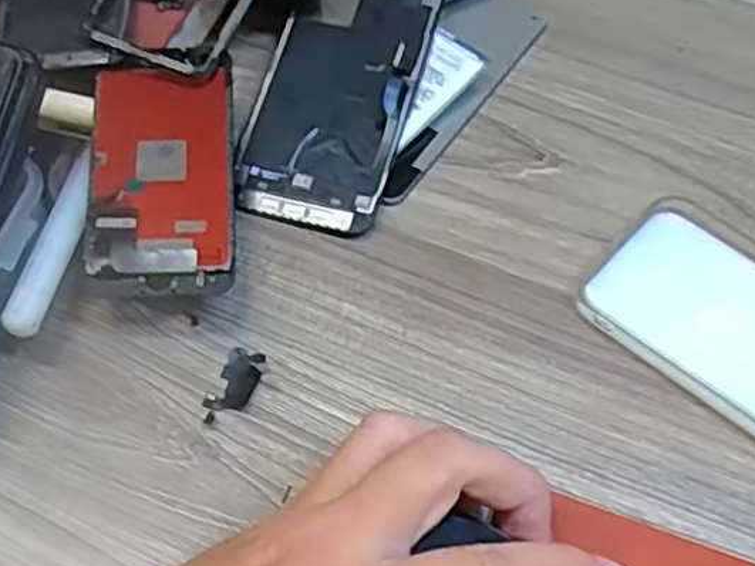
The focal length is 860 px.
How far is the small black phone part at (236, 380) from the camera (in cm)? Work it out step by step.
Endpoints: (250, 351), (208, 425)
Real size ≈ 3.6 cm
Size in pixels = √((250 − 208)² + (425 − 351)²) = 85 px
Distance = focal length × real size ÷ size in pixels = 860 × 3.6 ÷ 85 = 36.4 cm
